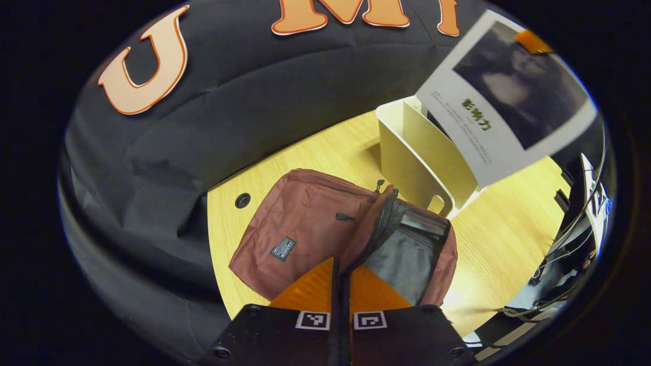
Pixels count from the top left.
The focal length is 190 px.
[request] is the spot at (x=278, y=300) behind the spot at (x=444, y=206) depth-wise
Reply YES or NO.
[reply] NO
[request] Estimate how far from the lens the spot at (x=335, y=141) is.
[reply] ~49.9cm
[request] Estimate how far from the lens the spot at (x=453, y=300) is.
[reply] ~21.0cm
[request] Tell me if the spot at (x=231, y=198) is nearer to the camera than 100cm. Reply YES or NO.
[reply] YES
